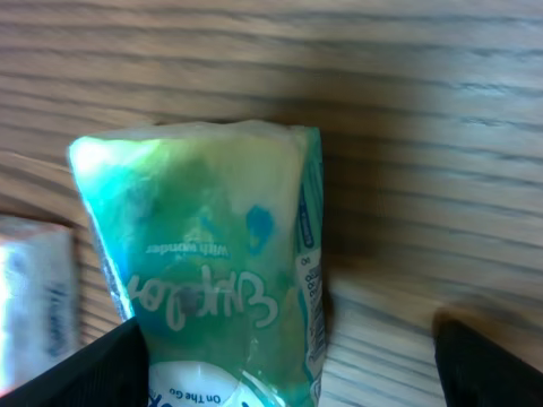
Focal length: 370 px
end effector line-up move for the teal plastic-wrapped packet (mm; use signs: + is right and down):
(-19, -44)
